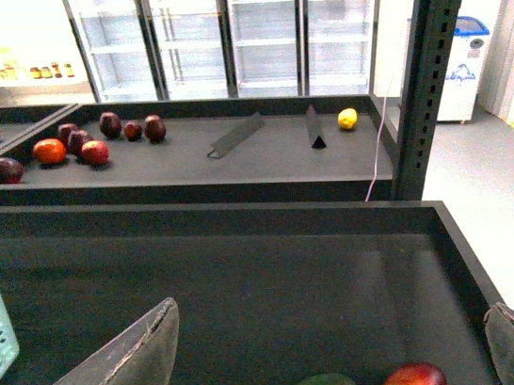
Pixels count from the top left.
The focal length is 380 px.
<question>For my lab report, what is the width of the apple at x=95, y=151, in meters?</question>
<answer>0.077 m</answer>
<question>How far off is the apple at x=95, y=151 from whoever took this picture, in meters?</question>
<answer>1.168 m</answer>
